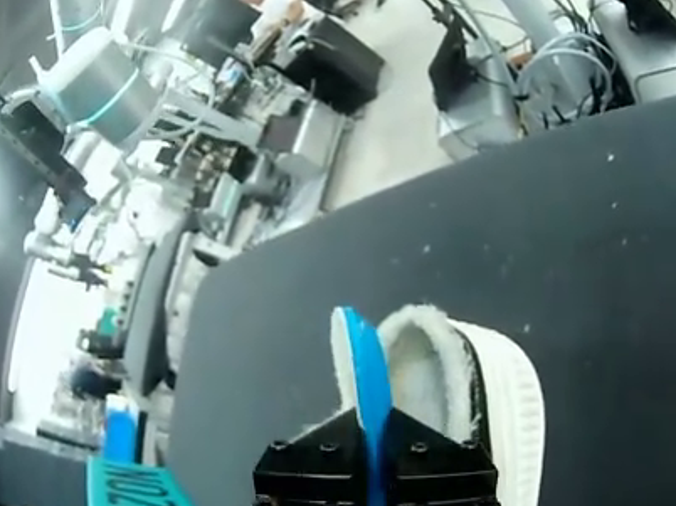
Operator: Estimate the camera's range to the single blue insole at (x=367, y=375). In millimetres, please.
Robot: approximately 104 mm
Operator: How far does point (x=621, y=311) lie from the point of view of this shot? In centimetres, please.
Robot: approximately 11.6 cm
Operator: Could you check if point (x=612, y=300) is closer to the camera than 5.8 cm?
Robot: no
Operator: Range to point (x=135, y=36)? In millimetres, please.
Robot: approximately 3580 mm
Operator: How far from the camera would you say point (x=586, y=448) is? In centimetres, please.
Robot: approximately 10.4 cm
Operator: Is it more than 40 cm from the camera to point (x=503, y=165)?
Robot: no
